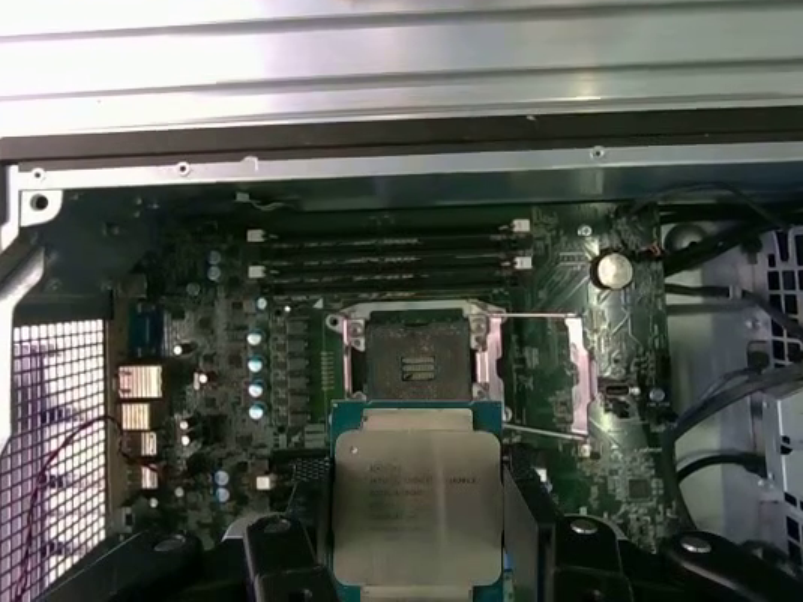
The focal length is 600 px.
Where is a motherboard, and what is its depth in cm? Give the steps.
Position in the image: (272, 316)
Edge pixels: (117, 376), (668, 376)
Span in the image = 668 - 117 = 551 px
Real span ≈ 30.1 cm
Distance = focal length × real span / span in the image = 600 × 30.1 / 551 = 32.8 cm
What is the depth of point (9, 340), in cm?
21.4
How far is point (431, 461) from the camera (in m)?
0.153
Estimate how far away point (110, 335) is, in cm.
31.2
